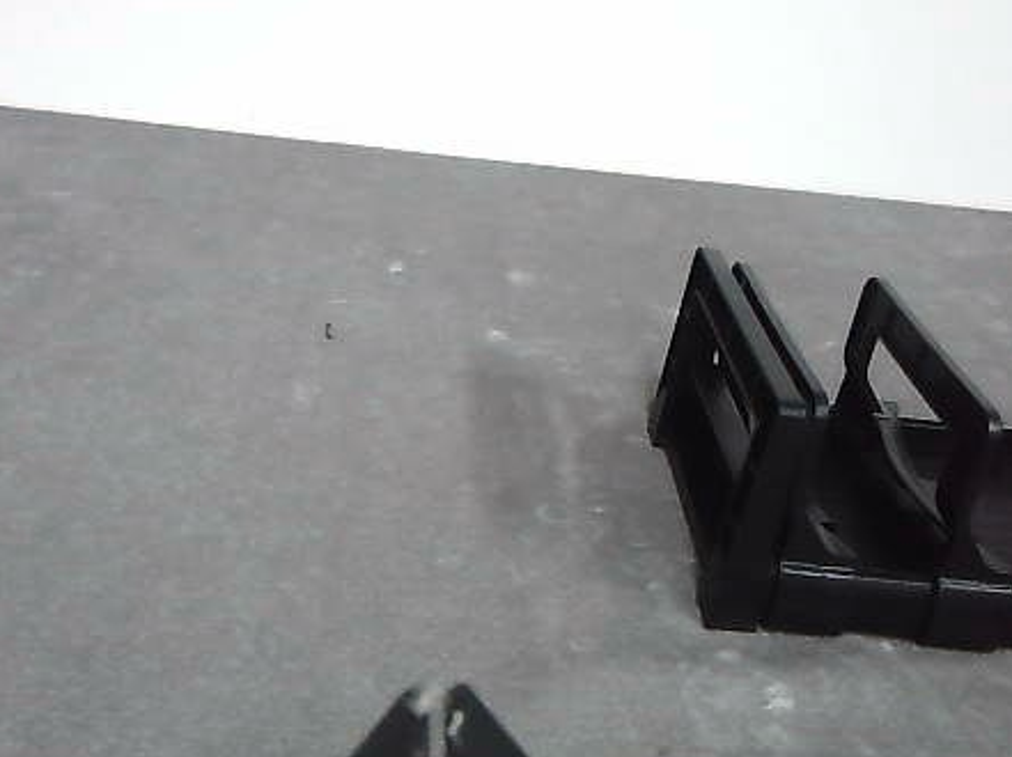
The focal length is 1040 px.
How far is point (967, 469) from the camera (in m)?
0.306
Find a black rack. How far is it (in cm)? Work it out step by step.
Location: (958, 528)
Edge pixels: (893, 635), (919, 324)
Size in the image = sqrt((919 - 893)^2 + (635 - 324)^2) = 312 px
Actual size ≈ 10.1 cm
Distance = focal length * actual size / size in the image = 1040 * 10.1 / 312 = 33.7 cm
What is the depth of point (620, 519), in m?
0.365
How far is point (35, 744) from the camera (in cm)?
25.6
